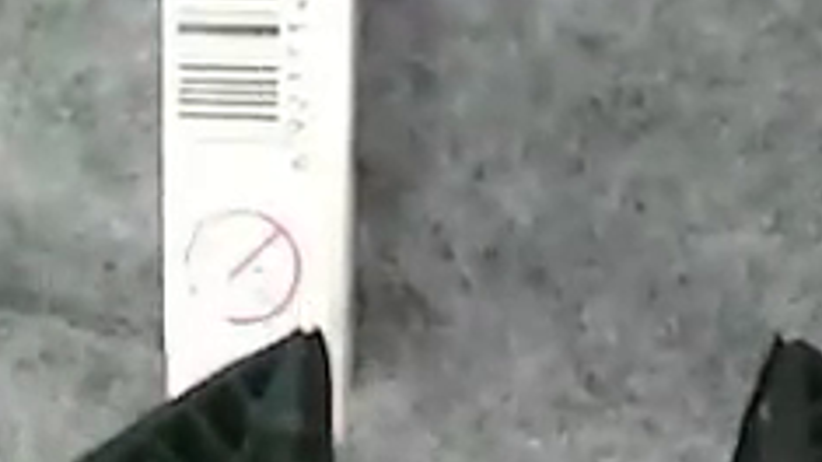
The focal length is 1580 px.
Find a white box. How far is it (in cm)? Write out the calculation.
Location: (260, 54)
Endpoints: (162, 89), (355, 89)
Size in the image = 355 - 162 = 193 px
Physical size ≈ 1.7 cm
Distance = focal length · physical size / size in the image = 1580 · 1.7 / 193 = 13.9 cm
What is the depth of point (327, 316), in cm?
14.1
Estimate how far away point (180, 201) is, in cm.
14.0
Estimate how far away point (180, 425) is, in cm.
11.8
